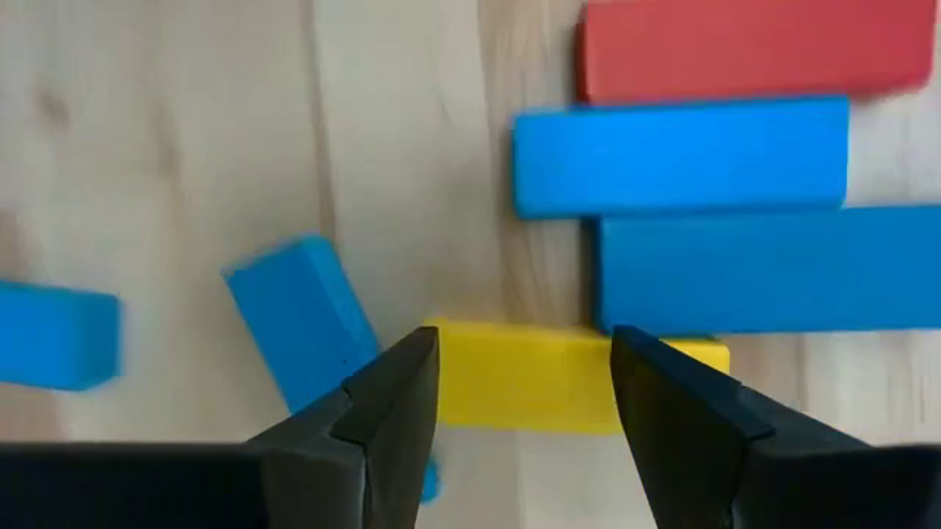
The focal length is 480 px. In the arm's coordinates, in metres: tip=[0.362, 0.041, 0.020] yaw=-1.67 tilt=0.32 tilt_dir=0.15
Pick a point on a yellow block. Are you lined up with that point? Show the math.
Yellow block: at (500, 360)
Where the gripper would land: (524, 340)
Error right in the image: about -0.006 m
Error up in the image: about -0.005 m
Image right, in the arm's axes = (cos(yaw), sin(yaw)) = (cos(-1.67), sin(-1.67)) = (-0.099, -0.995)
Image up, in the arm's axes = (-sin(yaw), cos(yaw)) = (0.995, -0.099)
Move = error right * image right + error up * image up = -0.006 * (-0.099, -0.995) + (-0.005) * (0.995, -0.099) = (-0.004, 0.006) m
Goal = tip + move = (0.362, 0.041) + (-0.004, 0.006) = (0.358, 0.047) m
Distance to move = sqrt((-0.004)^2 + 0.006^2) = 0.007 m
Lined up (within 0.02 m)? 0.007 < 0.02, so yes
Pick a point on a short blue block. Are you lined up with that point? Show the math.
Short blue block: at (302, 315)
Where the gripper would land: (524, 340)
Error right in the image: about -0.057 m
Error up in the image: about 0.005 m
Image right, in the arm's axes = (cos(yaw), sin(yaw)) = (cos(-1.67), sin(-1.67)) = (-0.099, -0.995)
Image up, in the arm's axes = (-sin(yaw), cos(yaw)) = (0.995, -0.099)
Move = error right * image right + error up * image up = -0.057 * (-0.099, -0.995) + 0.005 * (0.995, -0.099) = (0.011, 0.056) m
Goal = tip + move = (0.362, 0.041) + (0.011, 0.056) = (0.373, 0.097) m
Distance to move = sqrt(0.011^2 + 0.056^2) = 0.057 m
Lined up (within 0.02 m)? 0.057 >= 0.02, so no
